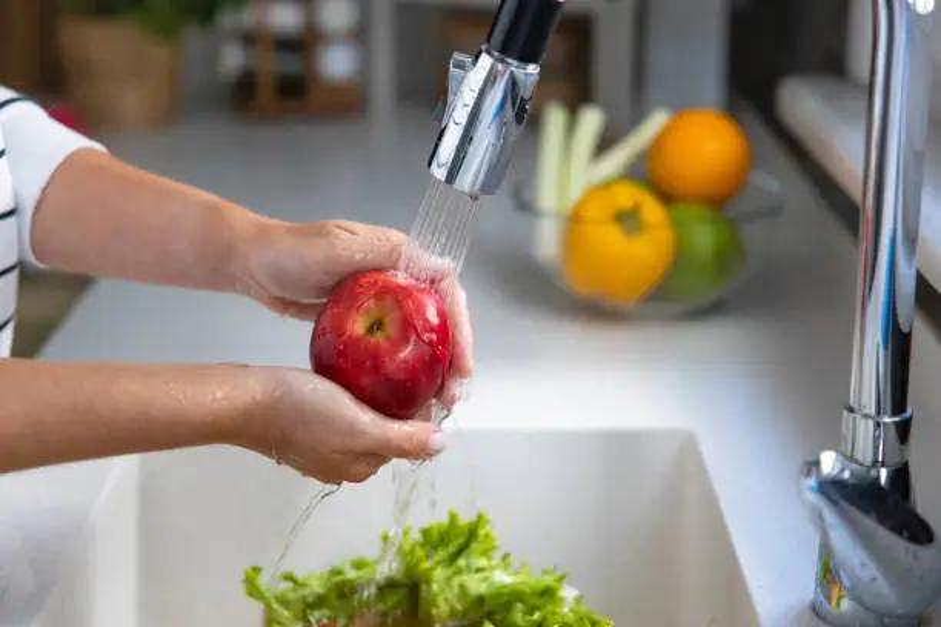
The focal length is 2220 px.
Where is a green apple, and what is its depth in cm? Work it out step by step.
Location: (701, 252)
Edge pixels: (689, 301), (711, 206)
Size in pixels = √((711 − 689)² + (301 − 206)²) = 98 px
Actual size ≈ 7.0 cm
Depth = focal length × actual size ÷ size in pixels = 2220 × 7.0 ÷ 98 = 158.6 cm
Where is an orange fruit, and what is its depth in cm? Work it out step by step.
Location: (700, 157)
Edge pixels: (648, 171), (749, 145)
Size in pixels = √((749 − 648)² + (171 − 145)²) = 104 px
Actual size ≈ 7.7 cm
Depth = focal length × actual size ÷ size in pixels = 2220 × 7.7 ÷ 104 = 164.4 cm
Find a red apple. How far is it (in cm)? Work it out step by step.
Location: (385, 341)
Edge pixels: (343, 281), (426, 404)
Size in pixels = √((426 − 343)² + (404 − 281)²) = 148 px
Actual size ≈ 8.0 cm
Depth = focal length × actual size ÷ size in pixels = 2220 × 8.0 ÷ 148 = 120.0 cm
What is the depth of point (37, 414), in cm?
109.6
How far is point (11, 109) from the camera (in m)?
1.364
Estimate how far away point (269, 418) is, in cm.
112.7
